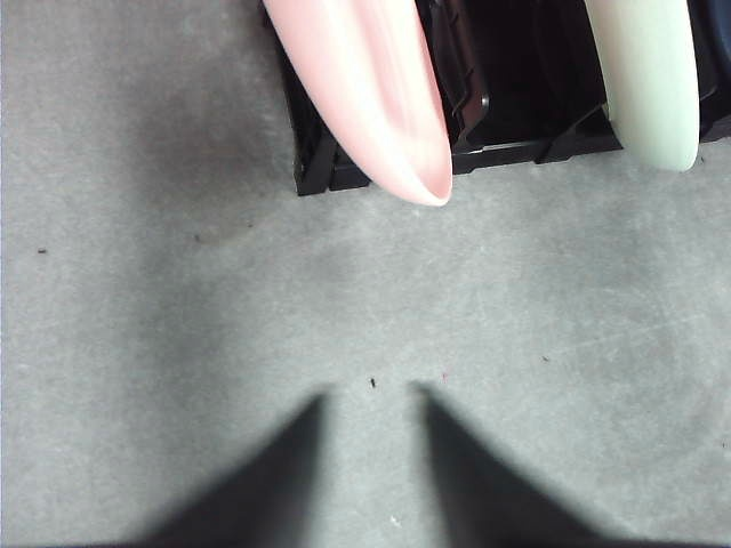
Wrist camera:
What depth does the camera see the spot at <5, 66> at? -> 0.271 metres
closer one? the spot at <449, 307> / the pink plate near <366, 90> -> the pink plate near <366, 90>
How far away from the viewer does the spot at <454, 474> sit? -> 0.082 metres
